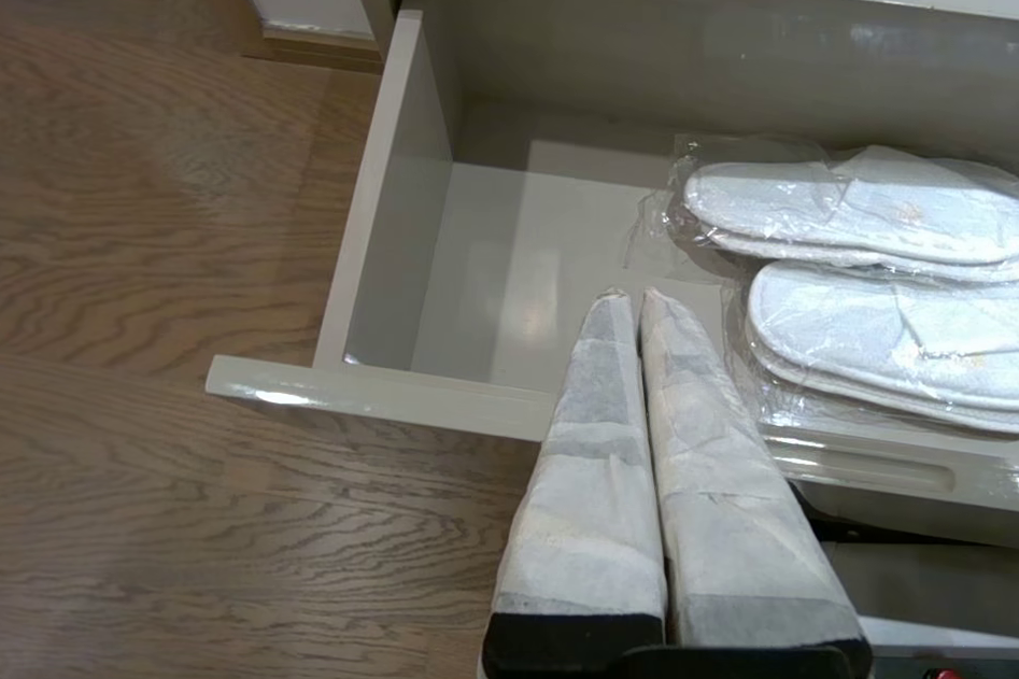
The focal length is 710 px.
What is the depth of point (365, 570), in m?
0.89
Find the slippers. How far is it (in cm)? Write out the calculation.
Location: (909, 286)
Endpoints: (930, 416), (935, 281)
Apparent size = √((935 - 930)² + (416 - 281)²) = 135 px
Actual size ≈ 10.2 cm
Distance = focal length × actual size / apparent size = 710 × 10.2 / 135 = 53.6 cm
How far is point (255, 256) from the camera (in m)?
1.00
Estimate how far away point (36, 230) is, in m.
1.01
